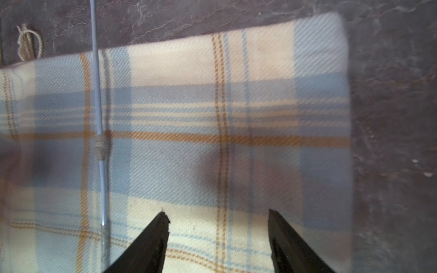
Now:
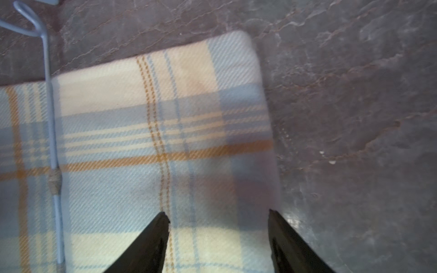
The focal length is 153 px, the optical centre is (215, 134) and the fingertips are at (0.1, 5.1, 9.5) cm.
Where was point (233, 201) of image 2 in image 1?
[300, 195]
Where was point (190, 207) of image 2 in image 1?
[249, 192]
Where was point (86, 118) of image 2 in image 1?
[155, 91]
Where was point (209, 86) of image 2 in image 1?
[284, 72]
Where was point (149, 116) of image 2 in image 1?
[217, 95]
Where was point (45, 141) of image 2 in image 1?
[114, 107]
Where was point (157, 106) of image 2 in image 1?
[226, 87]
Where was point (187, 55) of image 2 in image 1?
[267, 36]
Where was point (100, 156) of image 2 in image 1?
[163, 128]
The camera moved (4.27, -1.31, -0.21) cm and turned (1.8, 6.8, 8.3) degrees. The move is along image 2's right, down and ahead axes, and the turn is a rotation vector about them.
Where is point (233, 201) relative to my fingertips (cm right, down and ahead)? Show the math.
In image 1: (300, 195)
Lens distortion: small
Without the rotation = (300, 195) rotated by (-1.8, -6.8, -8.3) degrees = (286, 186)
Shift in x = 286 − 233 = 53 px
Pixels from centre = 286 − 215 = 71 px
Depth = (focal length × move right − pixels from centre × move ahead) / shift = (153 × 4.27 − 71 × (-0.21)) / 53 = (653.31 − (-14.91)) / 53 = 668.22 / 53 = 12.6 cm
Right of the camera ≈ 1.5 cm
Down from the camera ≈ 5.2 cm
Offset = (right, down, depth) − fingertips = (1.5, 5.2, 12.6) − (0.1, 5.1, 9.5) = (1.4, 0.1, 3.1) cm
Between the fingers? no
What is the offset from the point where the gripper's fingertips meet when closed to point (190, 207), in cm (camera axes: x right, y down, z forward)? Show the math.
In image 1: (249, 192)
Lens distortion: small
Without the rotation = (249, 192) rotated by (-1.8, -6.8, -8.3) degrees = (239, 192)
Shift in x = 239 − 190 = 49 px
Pixels from centre = 239 − 215 = 24 px
Depth = (focal length × move right − pixels from centre × move ahead) / shift = (153 × 4.27 − 24 × (-0.21)) / 49 = (653.31 − (-5.04)) / 49 = 658.35 / 49 = 13.4 cm
Right of the camera ≈ -2.2 cm
Down from the camera ≈ 6.0 cm
Offset = (right, down, depth) − fingertips = (-2.2, 6.0, 13.4) − (0.1, 5.1, 9.5) = (-2.3, 0.9, 3.9) cm
Between the fingers? no
